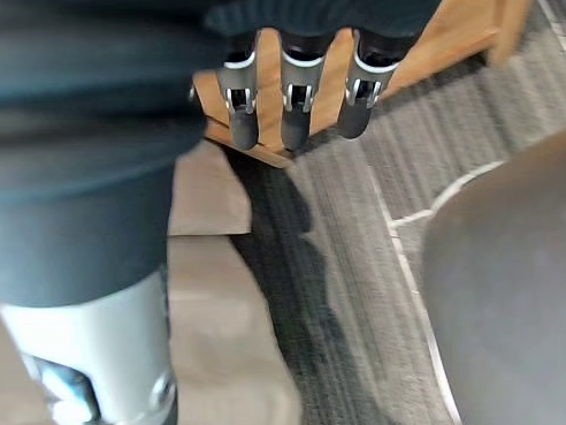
The camera sees the spot at pixel (x=246, y=82) at a depth of 14 cm.
The distance of the spot at pixel (x=372, y=351) from the spot at pixel (x=399, y=251) is about 17 cm.
Relative to the camera, the spot at pixel (x=55, y=182) sits at a depth of 5 cm.
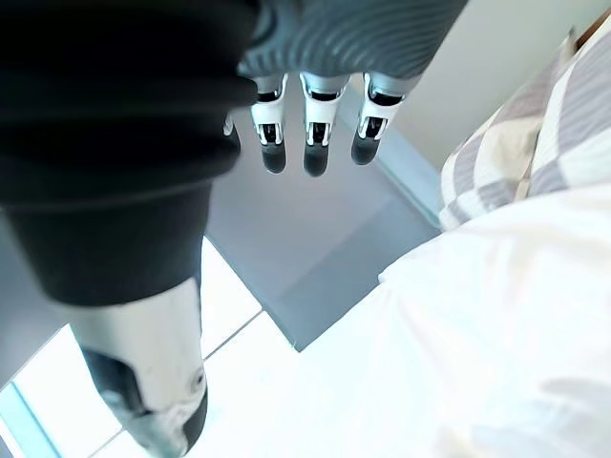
The camera sees the spot at pixel (x=547, y=353) at a depth of 12 cm.
The distance of the spot at pixel (x=257, y=37) from the spot at pixel (x=180, y=356) is about 7 cm.
Relative to the camera, the spot at pixel (x=180, y=356) sits at a depth of 7 cm.
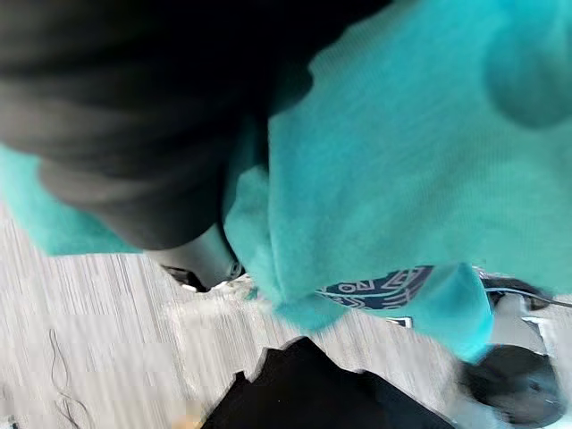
The camera sees the spot at pixel (x=148, y=217) at a depth of 6 cm.
The distance of the spot at pixel (x=182, y=264) from the spot at pixel (x=119, y=315) is about 133 cm.
Relative to the camera, the spot at pixel (x=89, y=309) sits at a depth of 133 cm.
